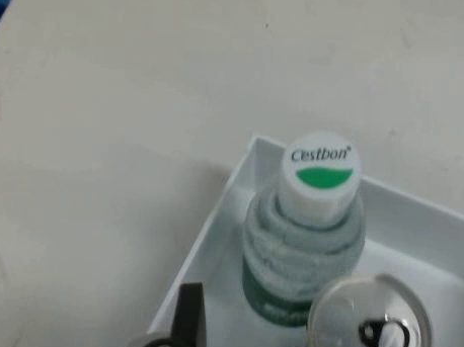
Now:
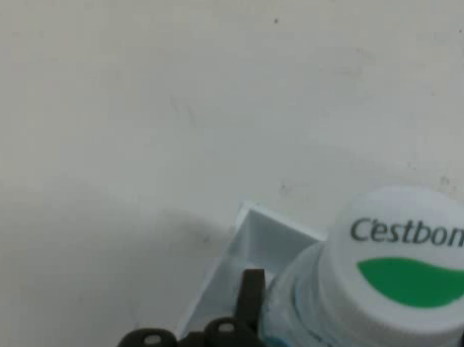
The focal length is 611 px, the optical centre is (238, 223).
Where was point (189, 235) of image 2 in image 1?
[214, 178]
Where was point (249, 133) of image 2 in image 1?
[253, 109]
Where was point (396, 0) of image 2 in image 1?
[354, 16]
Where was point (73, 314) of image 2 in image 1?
[137, 231]
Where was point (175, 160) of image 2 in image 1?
[202, 128]
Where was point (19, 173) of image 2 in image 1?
[92, 140]
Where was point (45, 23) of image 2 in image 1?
[102, 37]
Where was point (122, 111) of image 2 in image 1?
[162, 96]
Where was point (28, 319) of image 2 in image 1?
[106, 235]
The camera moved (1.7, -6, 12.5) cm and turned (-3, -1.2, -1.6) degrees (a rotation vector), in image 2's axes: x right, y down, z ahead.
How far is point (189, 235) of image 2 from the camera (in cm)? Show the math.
Match in image 1: (214, 178)
Lens distortion: small
Corrected for the turn = (214, 178) rotated by (3, 1.2, 1.6) degrees = (228, 145)
Shift in y = 145 − 235 = -90 px
Pixels from centre = 145 − 223 = -78 px
Depth = (focal length × move down − pixels from centre × move ahead) / shift = (611 × (-6) − (-78) × 12.5) / (-90) = (-3666 − (-975)) / (-90) = -2691 / (-90) = 29.9 cm
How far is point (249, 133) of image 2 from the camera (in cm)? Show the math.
Match in image 1: (253, 109)
Lens distortion: small
Corrected for the turn = (253, 109) rotated by (3, 1.2, 1.6) degrees = (270, 76)
Shift in y = 76 − 133 = -57 px
Pixels from centre = 76 − 223 = -147 px
Depth = (focal length × move down − pixels from centre × move ahead) / shift = (611 × (-6) − (-147) × 12.5) / (-57) = (-3666 − (-1837.5)) / (-57) = -1828.5 / (-57) = 32.1 cm
